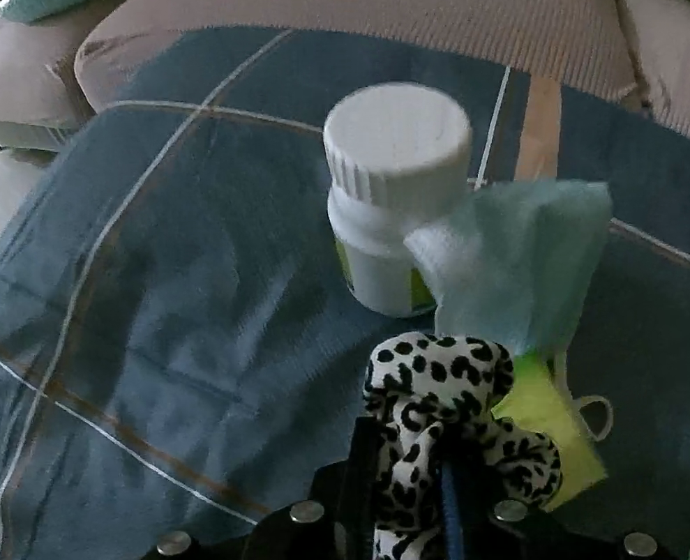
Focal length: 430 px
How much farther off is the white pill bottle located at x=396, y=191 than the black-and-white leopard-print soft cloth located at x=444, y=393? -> 3.4 cm
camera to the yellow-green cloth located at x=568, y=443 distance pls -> 14.8 cm
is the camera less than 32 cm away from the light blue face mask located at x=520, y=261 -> yes
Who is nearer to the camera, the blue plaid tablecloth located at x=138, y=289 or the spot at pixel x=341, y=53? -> the blue plaid tablecloth located at x=138, y=289
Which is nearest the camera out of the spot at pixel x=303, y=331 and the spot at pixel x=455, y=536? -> the spot at pixel x=455, y=536
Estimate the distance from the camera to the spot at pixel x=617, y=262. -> 20.8 cm
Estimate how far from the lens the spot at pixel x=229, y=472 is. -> 17.5 cm
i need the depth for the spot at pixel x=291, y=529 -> 7.2 cm
